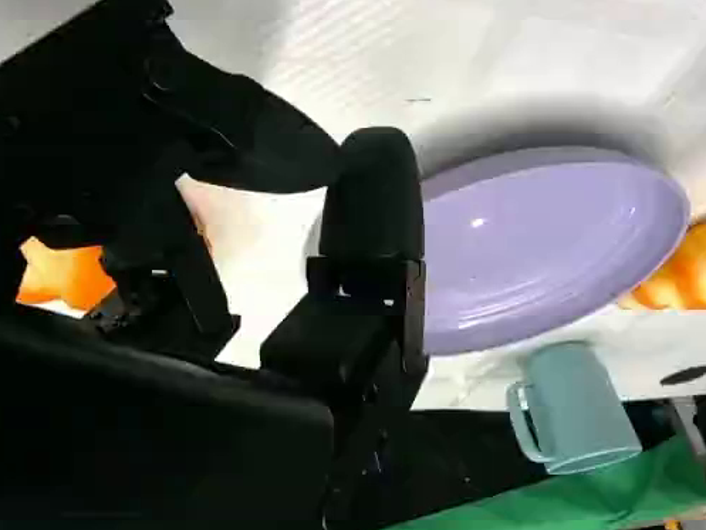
> What depth does the camera see the spot at (702, 492) at? No need to be exact.
101 cm
> Please report the distance between the lens and the spot at (502, 493). No need to be exact.
90 cm
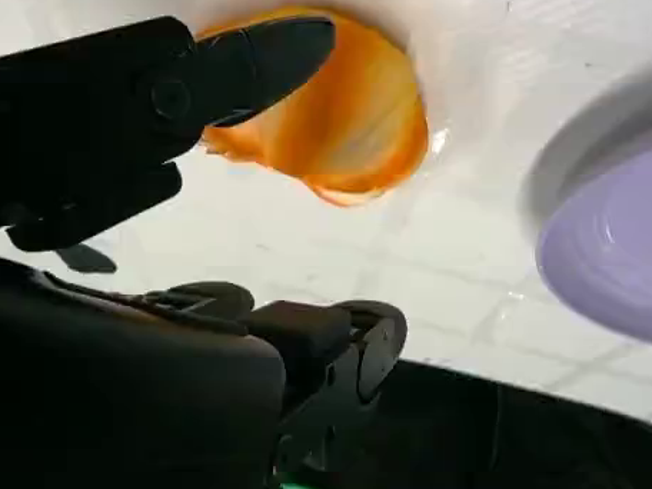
> What depth does the camera see the spot at (449, 249) at? No need to be exact.
31 cm
> Please report the distance between the lens and the spot at (512, 478). No need to be exact.
77 cm
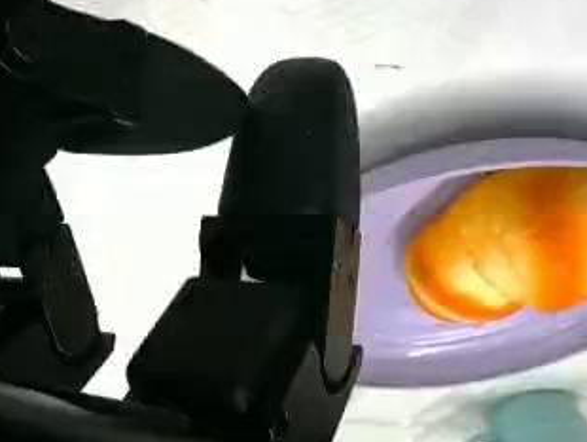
> What depth does the camera see the spot at (156, 247) at? No need to be exact.
31 cm
> Please report the distance between the lens and the spot at (209, 18). No need to be exact.
22 cm
